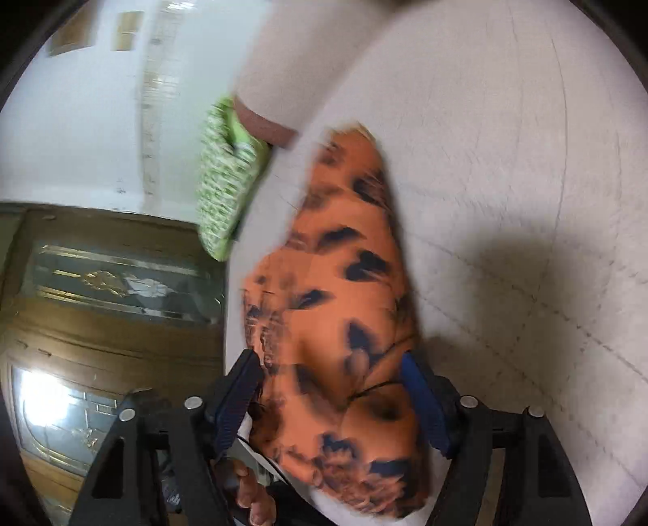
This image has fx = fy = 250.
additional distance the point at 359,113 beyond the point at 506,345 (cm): 15.1
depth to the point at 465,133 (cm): 12.4
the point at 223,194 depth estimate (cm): 66.6
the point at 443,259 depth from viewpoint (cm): 13.8
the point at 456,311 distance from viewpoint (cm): 12.5
